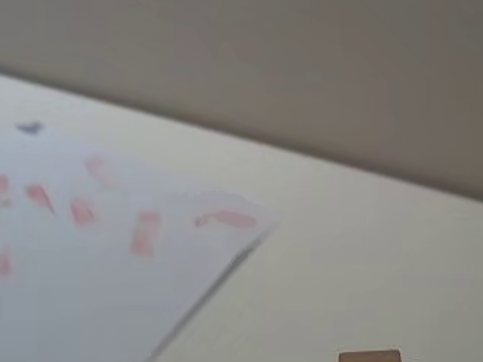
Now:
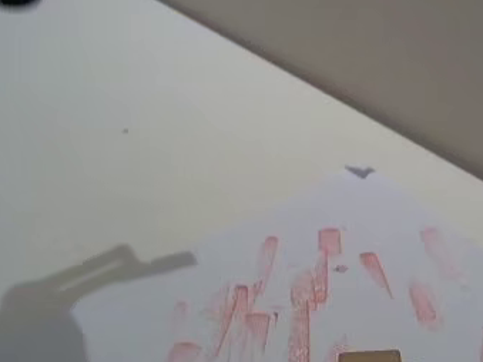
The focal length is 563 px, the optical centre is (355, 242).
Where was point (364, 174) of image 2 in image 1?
[33, 130]
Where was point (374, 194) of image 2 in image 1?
[42, 143]
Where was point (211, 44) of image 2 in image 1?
out of view
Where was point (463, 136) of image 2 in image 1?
[123, 81]
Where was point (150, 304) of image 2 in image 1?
out of view
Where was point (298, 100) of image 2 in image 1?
out of view
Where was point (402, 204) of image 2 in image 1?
[70, 145]
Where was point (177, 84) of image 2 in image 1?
out of view
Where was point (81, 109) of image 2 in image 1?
out of view
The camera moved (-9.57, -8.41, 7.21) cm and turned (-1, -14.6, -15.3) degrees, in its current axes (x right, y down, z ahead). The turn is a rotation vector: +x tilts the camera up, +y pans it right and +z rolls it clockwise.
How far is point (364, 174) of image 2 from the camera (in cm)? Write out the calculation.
Same point in image 1: (33, 130)
Lens distortion: small
Corrected for the turn = (33, 130) rotated by (1, 14.6, 15.3) degrees = (237, 75)
Disparity in x = 237 - 364 = -127 px
Pixels from centre = 237 - 355 = -118 px
Depth = (focal length · move right - pixels from centre · move ahead) / disparity = (563 · (-9.57) - (-118) · 7.21) / (-127) = (-5387.91 - (-850.78)) / (-127) = -4537.13 / (-127) = 35.7 cm
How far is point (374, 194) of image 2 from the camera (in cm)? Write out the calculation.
Same point in image 1: (42, 143)
Lens distortion: small
Corrected for the turn = (42, 143) rotated by (1, 14.6, 15.3) degrees = (241, 88)
Disparity in x = 241 - 374 = -133 px
Pixels from centre = 241 - 355 = -114 px
Depth = (focal length · move right - pixels from centre · move ahead) / disparity = (563 · (-9.57) - (-114) · 7.21) / (-133) = (-5387.91 - (-821.94)) / (-133) = -4565.97 / (-133) = 34.3 cm
